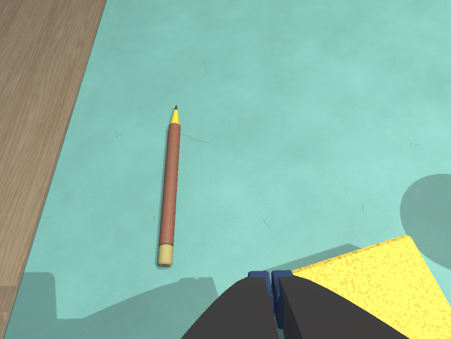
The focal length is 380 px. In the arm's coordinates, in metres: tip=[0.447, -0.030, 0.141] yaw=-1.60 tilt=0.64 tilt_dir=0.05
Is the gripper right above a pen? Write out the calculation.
Pen: pixel (169, 193)
Where the gripper would land if lowered vertically: (272, 316)
Offset right in the image ≈ -0.059 m
Offset up in the image ≈ 0.074 m
Image right, in the arm's axes = (cos(yaw), sin(yaw)) = (cos(-1.60), sin(-1.60)) = (-0.029, -1.000)
Image up, in the arm's axes = (-sin(yaw), cos(yaw)) = (1.000, -0.029)
Move = offset right × image right + offset up × image up = -0.059 × (-0.029, -1.000) + 0.074 × (1.000, -0.029) = (0.076, 0.057) m
Target = tip + move = (0.447, -0.030) + (0.076, 0.057) = (0.523, 0.027) m
Length of the move = √(0.076² + 0.057²) = 0.095 m
Lined up (within 0.02 m)? 0.095 ≥ 0.02, so no
